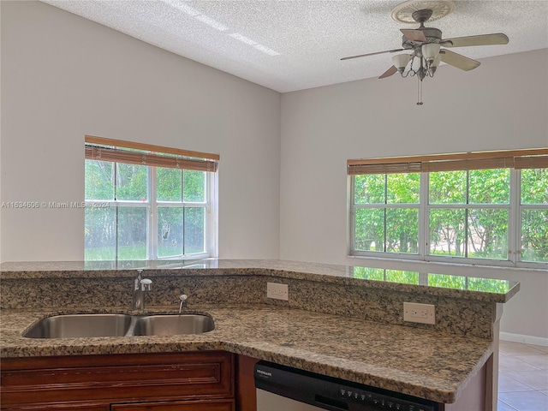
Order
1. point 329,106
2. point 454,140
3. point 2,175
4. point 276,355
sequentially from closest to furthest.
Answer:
point 276,355 < point 2,175 < point 454,140 < point 329,106

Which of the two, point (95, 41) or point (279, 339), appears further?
point (95, 41)

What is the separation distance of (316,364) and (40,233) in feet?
9.16

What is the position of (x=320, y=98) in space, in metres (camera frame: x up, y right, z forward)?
(1.38, 0.60, 5.45)

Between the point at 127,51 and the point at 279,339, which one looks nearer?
the point at 279,339

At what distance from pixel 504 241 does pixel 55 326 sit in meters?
4.18

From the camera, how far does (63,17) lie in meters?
3.40

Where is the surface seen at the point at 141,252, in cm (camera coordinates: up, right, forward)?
(-46, -130, 417)

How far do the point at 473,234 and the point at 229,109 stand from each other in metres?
3.07

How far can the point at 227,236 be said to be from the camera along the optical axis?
16.4 feet

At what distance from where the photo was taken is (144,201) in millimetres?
4211

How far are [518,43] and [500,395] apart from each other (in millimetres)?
3074

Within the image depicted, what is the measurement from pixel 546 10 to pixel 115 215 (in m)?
3.96

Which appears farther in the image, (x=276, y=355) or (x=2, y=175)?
(x=2, y=175)

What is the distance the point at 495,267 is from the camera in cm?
434

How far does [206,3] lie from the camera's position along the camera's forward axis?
3180 millimetres

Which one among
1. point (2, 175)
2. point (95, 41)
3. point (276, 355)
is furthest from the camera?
point (95, 41)

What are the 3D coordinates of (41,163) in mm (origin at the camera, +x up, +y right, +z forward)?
(330, -1812, 3301)

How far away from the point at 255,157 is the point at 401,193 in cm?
184

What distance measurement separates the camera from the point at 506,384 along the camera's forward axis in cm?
328

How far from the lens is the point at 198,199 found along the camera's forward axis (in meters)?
4.81

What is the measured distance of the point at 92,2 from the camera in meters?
3.23

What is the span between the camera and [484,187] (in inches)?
176
